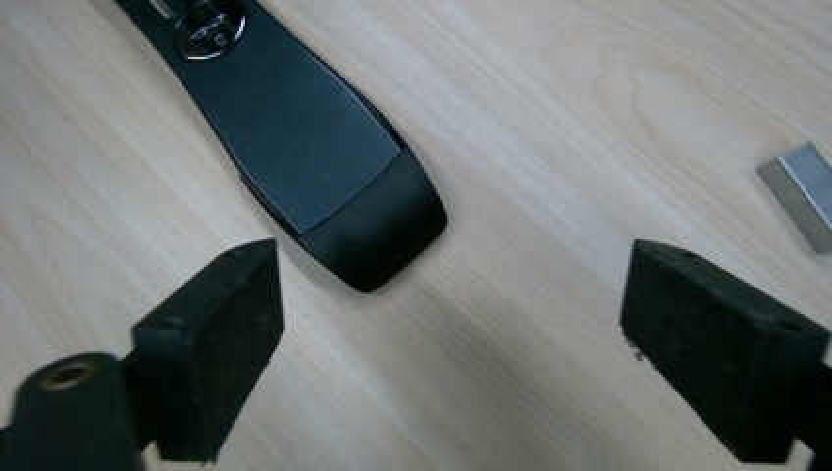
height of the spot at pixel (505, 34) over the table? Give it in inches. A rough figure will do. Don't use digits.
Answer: zero inches
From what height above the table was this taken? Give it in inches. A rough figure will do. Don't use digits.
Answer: six inches
